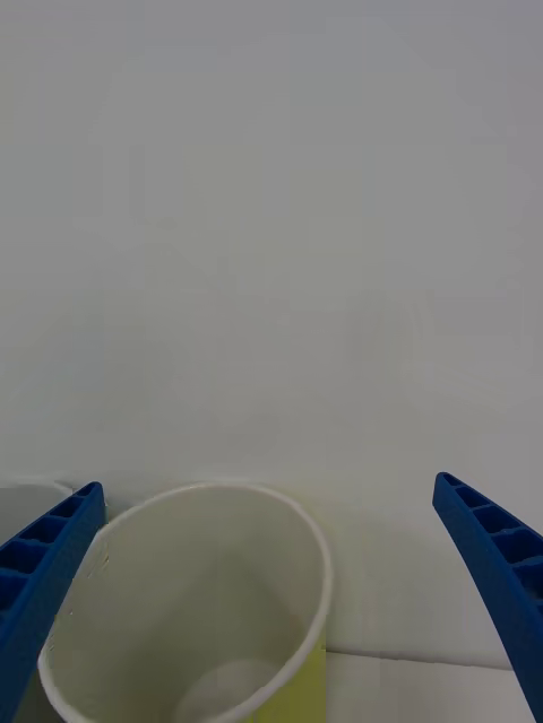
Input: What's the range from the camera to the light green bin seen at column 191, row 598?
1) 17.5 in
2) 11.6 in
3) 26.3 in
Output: 1
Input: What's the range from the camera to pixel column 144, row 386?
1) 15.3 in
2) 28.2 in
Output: 1
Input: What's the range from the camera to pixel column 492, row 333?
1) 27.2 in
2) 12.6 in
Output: 2
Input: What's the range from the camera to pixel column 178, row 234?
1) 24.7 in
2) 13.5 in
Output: 2
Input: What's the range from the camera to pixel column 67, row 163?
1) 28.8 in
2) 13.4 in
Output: 2
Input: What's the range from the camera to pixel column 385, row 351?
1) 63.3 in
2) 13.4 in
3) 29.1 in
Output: 2
